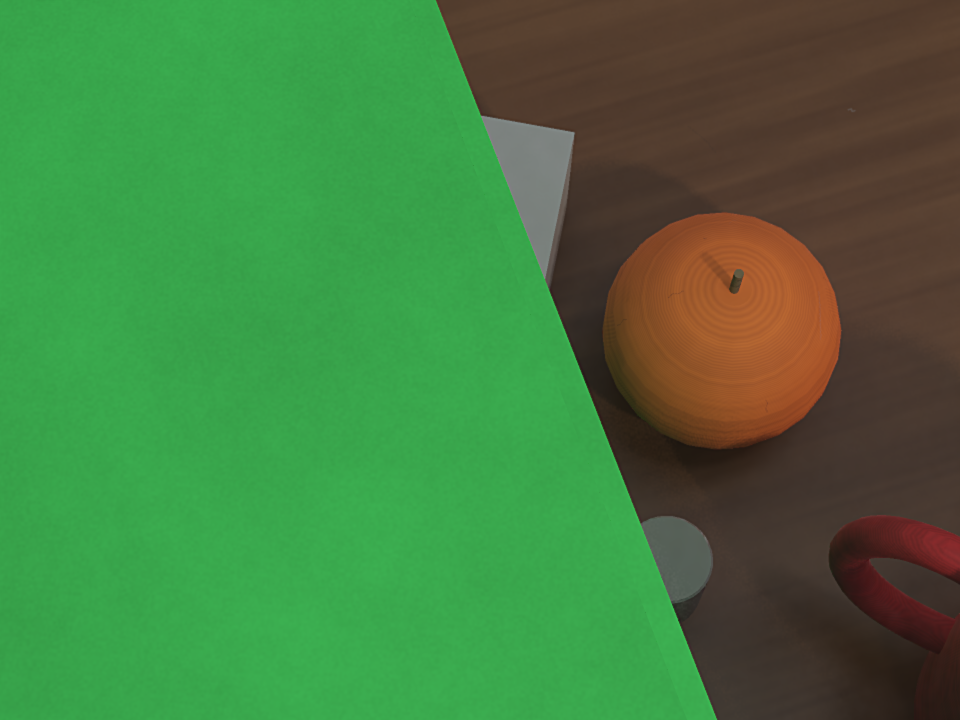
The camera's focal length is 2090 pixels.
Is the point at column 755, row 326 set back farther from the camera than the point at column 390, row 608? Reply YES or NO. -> YES
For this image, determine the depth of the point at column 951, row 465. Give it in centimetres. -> Roughly 57cm.
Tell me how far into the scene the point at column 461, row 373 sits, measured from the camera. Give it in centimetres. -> Roughly 31cm.
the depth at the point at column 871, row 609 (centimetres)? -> That's 53cm.
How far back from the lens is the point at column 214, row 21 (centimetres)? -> 33cm, roughly.
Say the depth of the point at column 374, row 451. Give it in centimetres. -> Depth: 31cm.
